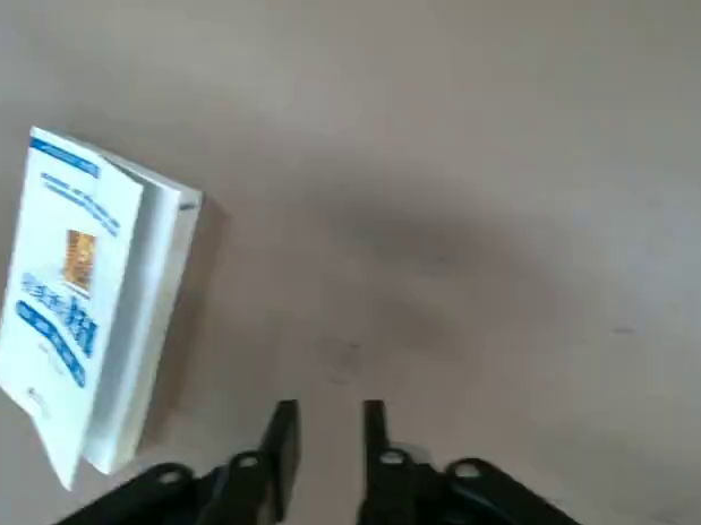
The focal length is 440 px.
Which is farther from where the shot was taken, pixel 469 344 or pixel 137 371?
pixel 137 371

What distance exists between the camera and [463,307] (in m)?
0.259

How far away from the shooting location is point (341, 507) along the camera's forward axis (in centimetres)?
30.0

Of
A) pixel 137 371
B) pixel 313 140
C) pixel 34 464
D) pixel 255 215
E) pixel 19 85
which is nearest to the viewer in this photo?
pixel 313 140

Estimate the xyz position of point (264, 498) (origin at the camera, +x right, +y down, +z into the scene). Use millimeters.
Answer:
(-21, 57, 106)

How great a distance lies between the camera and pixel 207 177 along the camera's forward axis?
1.065 feet

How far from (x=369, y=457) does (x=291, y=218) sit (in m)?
0.208

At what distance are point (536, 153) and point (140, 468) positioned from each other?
39.2 centimetres

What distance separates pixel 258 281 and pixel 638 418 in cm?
24.4

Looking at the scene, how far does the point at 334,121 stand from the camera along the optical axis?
283mm

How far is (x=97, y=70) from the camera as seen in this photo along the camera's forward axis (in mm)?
359

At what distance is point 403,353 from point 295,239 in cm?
10.5

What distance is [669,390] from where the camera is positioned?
22.2 centimetres

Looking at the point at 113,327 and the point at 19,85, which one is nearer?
the point at 113,327

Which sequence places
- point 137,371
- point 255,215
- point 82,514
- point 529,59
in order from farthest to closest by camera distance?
point 137,371, point 255,215, point 529,59, point 82,514

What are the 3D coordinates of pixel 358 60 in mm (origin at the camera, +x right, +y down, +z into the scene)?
(5, -127, 274)

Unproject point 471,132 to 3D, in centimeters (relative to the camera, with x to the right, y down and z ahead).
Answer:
(7.0, -7.5, 25.1)

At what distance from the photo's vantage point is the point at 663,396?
8.77 inches

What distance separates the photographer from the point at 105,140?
1.183 ft

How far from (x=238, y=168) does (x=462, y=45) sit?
0.550ft

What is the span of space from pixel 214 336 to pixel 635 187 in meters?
0.289

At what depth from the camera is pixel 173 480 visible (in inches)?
4.06

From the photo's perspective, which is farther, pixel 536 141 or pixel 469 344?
pixel 469 344
